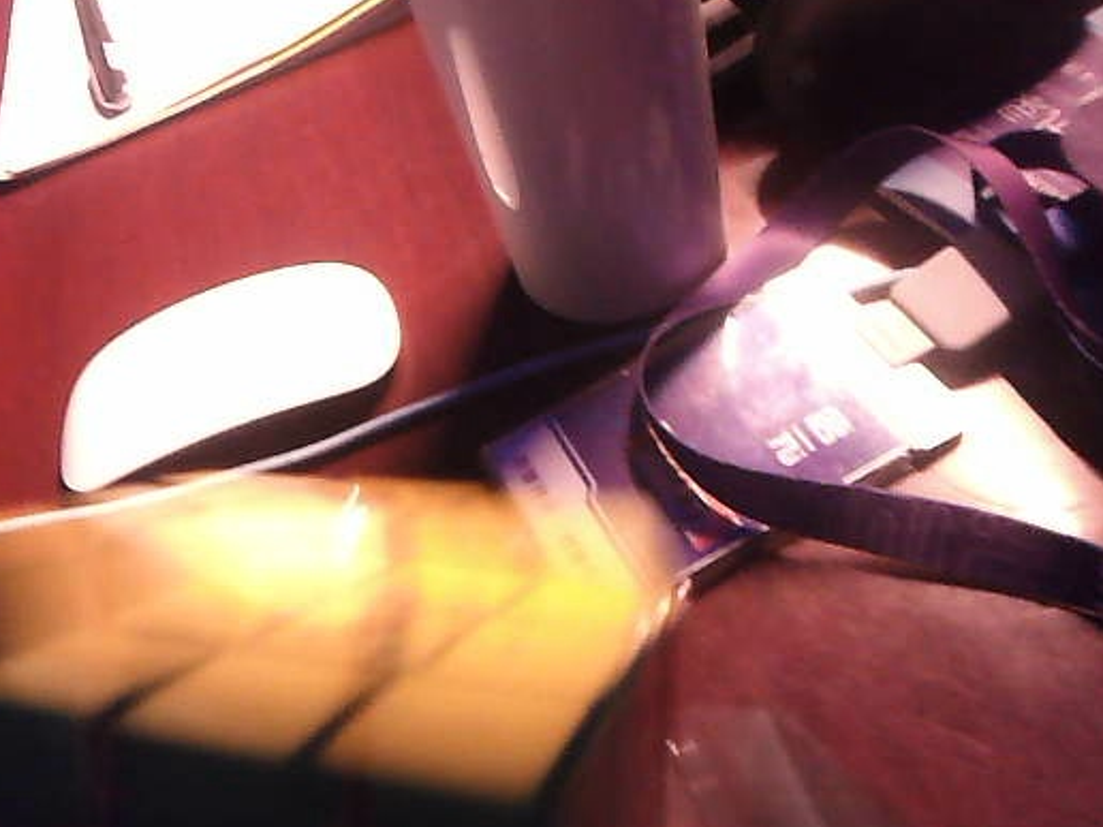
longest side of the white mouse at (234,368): 11.4 cm
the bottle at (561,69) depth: 21.5 cm
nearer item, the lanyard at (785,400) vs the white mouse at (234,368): the lanyard
